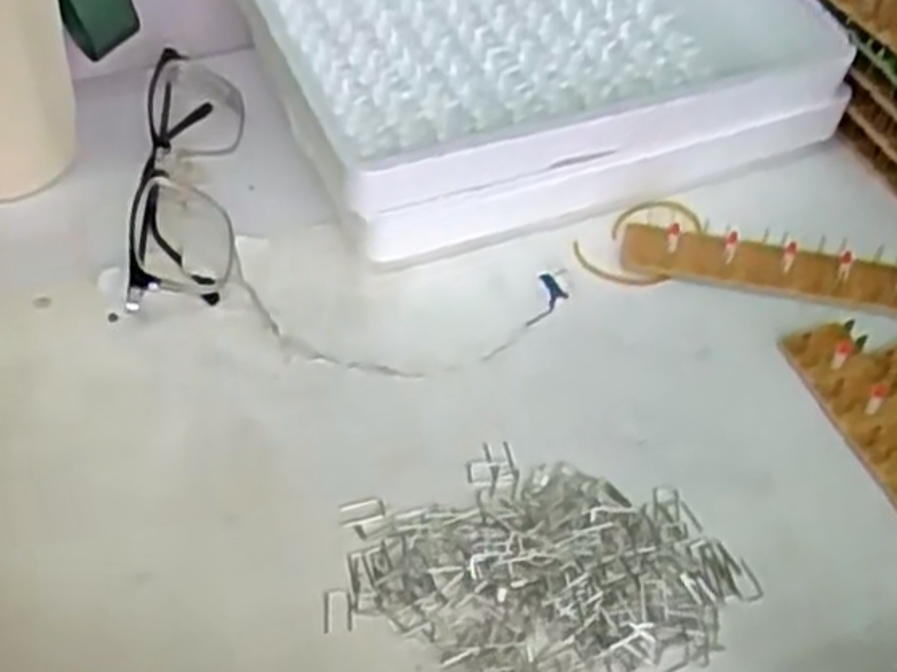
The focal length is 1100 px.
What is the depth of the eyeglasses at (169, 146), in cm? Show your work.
Endpoints: (186, 55), (170, 292)
Actual size ≈ 9.9 cm
Size in pixels = sqrt((186 - 170)^2 + (292 - 55)^2) = 238 px
Depth = focal length * actual size / size in pixels = 1100 * 9.9 / 238 = 45.8 cm
